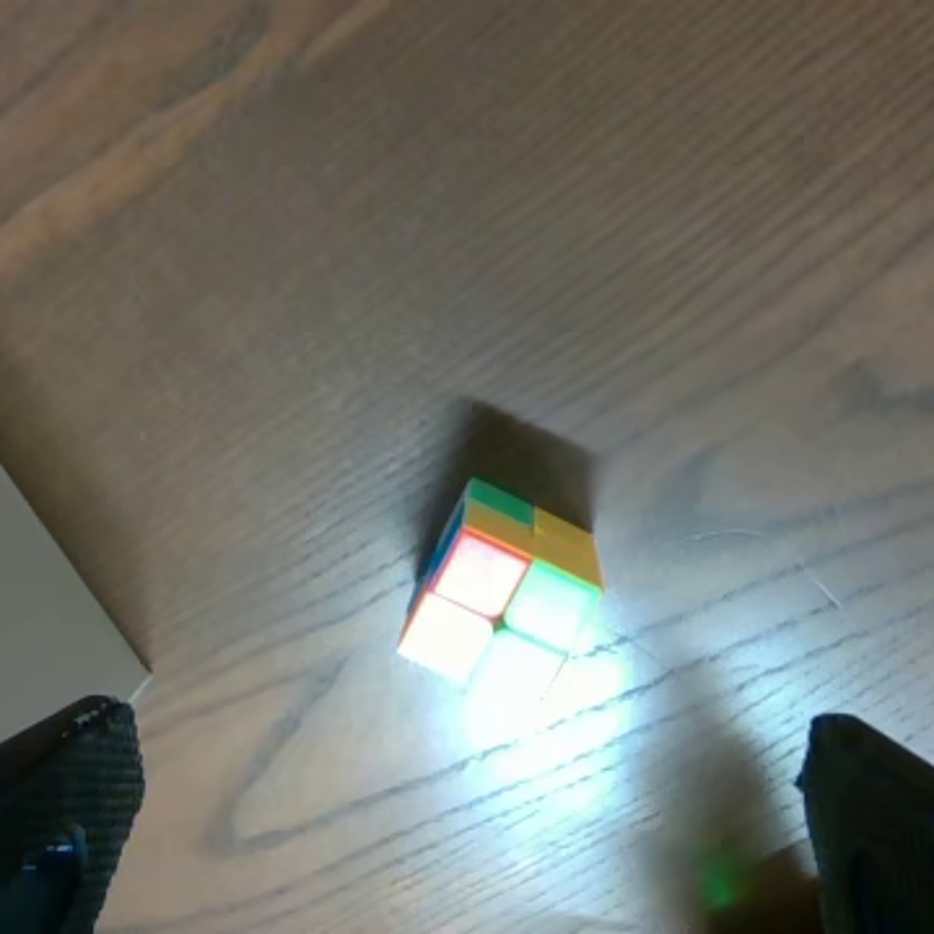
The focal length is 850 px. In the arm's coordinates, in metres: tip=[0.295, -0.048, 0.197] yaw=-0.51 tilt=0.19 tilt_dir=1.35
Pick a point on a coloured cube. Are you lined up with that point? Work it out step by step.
Coloured cube: pixel (504, 605)
Going straight down, the gripper lands at: (500, 416)
Error right in the picture ≈ 0.003 m
Error up in the picture ≈ -0.051 m
Picture right, in the arm's axes = (cos(yaw), sin(yaw)) = (cos(-0.51), sin(-0.51)) = (0.873, -0.488)
Picture up, in the arm's axes = (-sin(yaw), cos(yaw)) = (0.488, 0.873)
Move = error right * picture right + error up * picture up = 0.003 * (0.873, -0.488) + (-0.051) * (0.488, 0.873) = (-0.022, -0.046) m
Target = tip + move = (0.295, -0.048) + (-0.022, -0.046) = (0.273, -0.094) m
Length of the move = sqrt((-0.022)^2 + (-0.046)^2) = 0.051 m
Lined up (within 0.02 m)? 0.051 >= 0.02, so no
